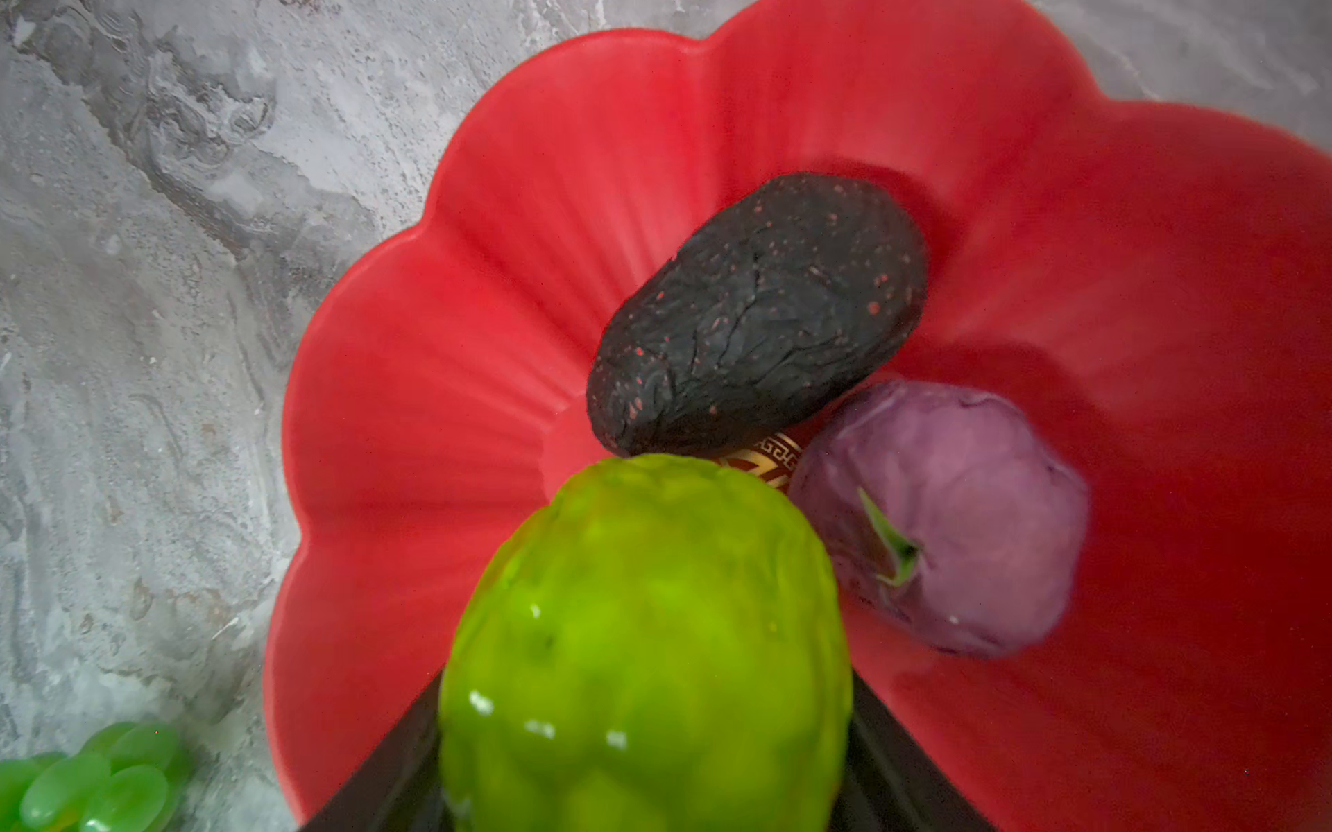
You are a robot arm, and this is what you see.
Q: If you slide a sheet of paper down over the printed photo from its top edge, which of the black-green avocado @ (x=756, y=309) or the small purple fruit @ (x=950, y=511) gets hidden first?
A: The black-green avocado
Q: If the items were numbered upward starting from the bottom of the picture, which of the small purple fruit @ (x=950, y=511) or the black-green avocado @ (x=756, y=309) gets the larger number?
A: The black-green avocado
Q: Stitching this image onto the right end of a panorama, would the small purple fruit @ (x=950, y=511) sit nearer the stitch line than the far edge?
A: No
